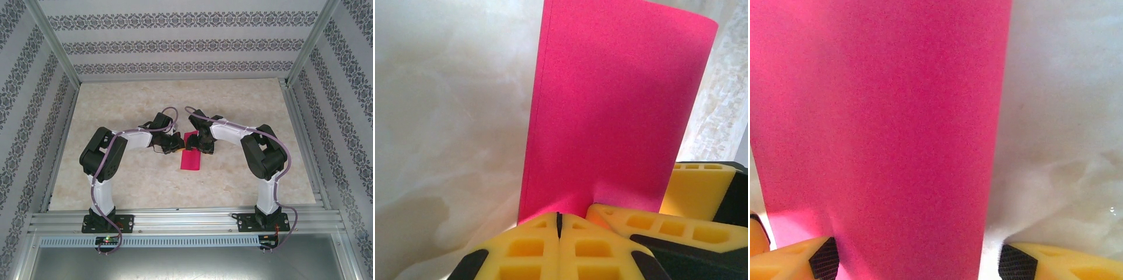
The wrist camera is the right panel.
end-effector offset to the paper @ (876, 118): left 0.6 inches / up 1.8 inches / forward 0.3 inches
